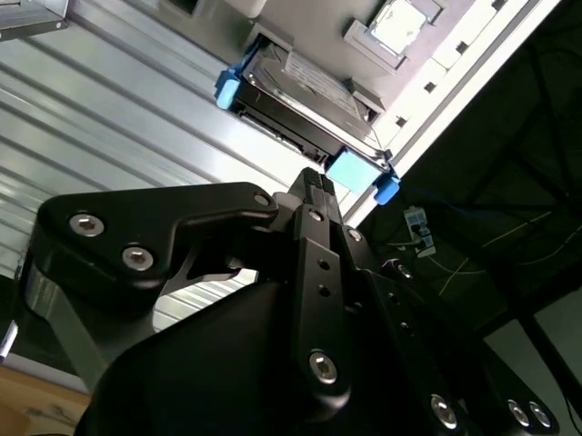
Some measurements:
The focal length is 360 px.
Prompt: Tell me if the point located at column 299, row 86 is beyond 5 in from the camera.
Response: yes

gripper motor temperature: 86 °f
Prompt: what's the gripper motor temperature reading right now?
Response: the gripper motor is at 86 °f.

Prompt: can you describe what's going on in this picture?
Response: a black robot gripper with shiny metal screws is reaching toward a flat dark device with bright blue pieces on it. the device sits at the edge of a ridged silvery metal surface, next to a pale panel. off to the right it's mostly dark, with a few loose cables.

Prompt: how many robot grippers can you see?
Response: there's one gripper in view.

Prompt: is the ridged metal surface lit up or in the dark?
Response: brightly lit

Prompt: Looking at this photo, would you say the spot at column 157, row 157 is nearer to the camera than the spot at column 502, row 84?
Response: yes

